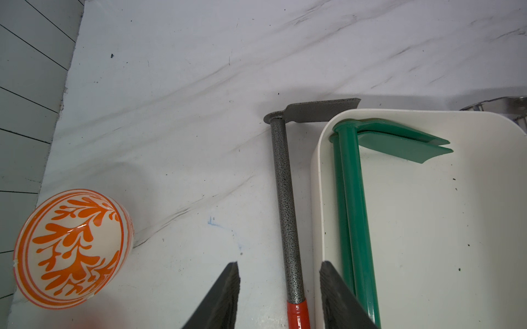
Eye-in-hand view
Should the gripper go up or down in the onboard camera view so it's aimed squarely at the red grip?
Answer:
To point straight at the red grip, the robot's hand shifts in its camera picture down.
How far should the end effector advance along its axis to be level with the patterned bowl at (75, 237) (centimeters)?
Answer:
The gripper's remaining advance to be level with the patterned bowl is 10.6 cm.
Is the patterned bowl leftward or rightward of the gripper?
Answer:
The side of the gripper that the patterned bowl is on is the left.
How much approach distance remains between the fingertips and the red grip (centimeters)?
Answer:
The approach-axis offset between the TCP and the red grip is 6.3 cm.
Checking alignment with the red grip: does the arm go left or right?
Answer:
The lateral correction needed for the red grip is to the right.
